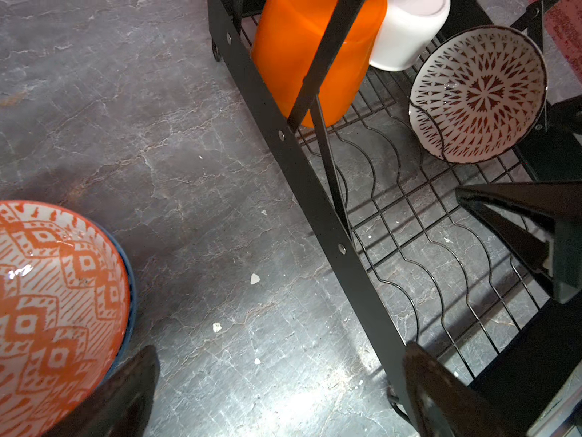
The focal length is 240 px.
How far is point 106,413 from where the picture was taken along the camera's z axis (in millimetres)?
66

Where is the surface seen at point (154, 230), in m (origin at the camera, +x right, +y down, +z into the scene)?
(-0.121, 0.010, 0.211)

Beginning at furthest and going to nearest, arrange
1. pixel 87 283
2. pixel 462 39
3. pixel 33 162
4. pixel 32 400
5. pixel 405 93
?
pixel 405 93
pixel 462 39
pixel 33 162
pixel 87 283
pixel 32 400

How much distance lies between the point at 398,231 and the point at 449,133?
0.394 feet

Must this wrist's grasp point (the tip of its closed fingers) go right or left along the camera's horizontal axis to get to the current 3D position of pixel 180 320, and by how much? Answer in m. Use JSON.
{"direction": "left", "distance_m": 0.087}

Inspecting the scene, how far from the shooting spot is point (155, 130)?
0.761 ft

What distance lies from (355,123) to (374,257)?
14.4 centimetres

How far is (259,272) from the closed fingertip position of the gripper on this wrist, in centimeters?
13.3

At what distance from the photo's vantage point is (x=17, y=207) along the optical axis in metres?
0.131

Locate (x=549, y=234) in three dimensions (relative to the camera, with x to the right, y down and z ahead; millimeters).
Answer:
(134, 8, 134)

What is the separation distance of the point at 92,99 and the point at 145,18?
0.107 metres

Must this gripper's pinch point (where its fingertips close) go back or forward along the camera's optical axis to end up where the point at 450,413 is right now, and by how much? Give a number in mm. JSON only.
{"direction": "back", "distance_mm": 23}

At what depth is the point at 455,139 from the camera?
0.915ft

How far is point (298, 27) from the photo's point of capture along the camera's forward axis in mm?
189

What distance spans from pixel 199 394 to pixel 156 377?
0.122 meters

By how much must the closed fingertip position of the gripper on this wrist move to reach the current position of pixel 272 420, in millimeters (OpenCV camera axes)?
(-10, 103, 106)

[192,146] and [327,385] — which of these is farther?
[192,146]

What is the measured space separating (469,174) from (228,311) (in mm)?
316

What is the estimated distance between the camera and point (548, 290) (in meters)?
0.151

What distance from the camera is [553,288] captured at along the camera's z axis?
0.138 metres

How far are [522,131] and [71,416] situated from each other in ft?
1.134

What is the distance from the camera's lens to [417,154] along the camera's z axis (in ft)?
0.983

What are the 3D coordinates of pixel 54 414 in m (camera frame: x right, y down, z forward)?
(-0.122, 0.095, 0.122)

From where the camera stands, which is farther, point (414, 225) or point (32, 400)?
point (414, 225)

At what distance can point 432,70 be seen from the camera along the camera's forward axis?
27.7 centimetres

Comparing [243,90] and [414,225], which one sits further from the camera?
[414,225]

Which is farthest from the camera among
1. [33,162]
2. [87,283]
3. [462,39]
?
[462,39]
